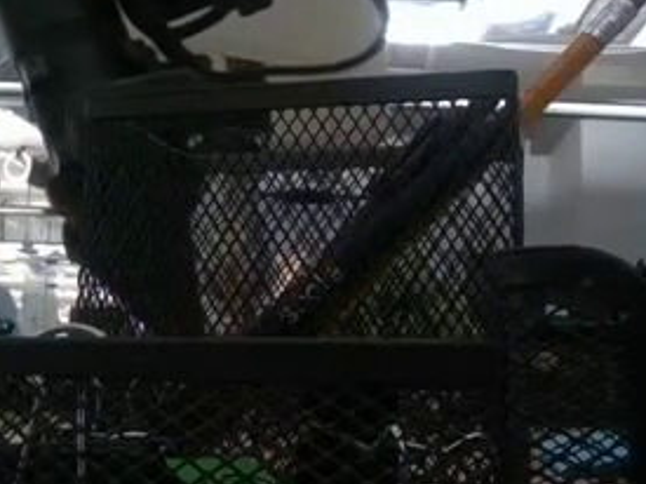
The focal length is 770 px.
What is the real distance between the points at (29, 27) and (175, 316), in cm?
15.0
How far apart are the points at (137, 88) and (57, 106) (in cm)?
8.2
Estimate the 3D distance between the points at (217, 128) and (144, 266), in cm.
7.3
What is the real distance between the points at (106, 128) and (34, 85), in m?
0.097
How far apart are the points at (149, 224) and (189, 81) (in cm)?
7.6
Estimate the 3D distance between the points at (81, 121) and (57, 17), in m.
0.102
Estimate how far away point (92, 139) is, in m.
0.283
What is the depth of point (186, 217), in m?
0.350
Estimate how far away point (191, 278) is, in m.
0.355
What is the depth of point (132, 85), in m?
0.293
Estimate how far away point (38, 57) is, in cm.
35.0
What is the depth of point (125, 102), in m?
0.290
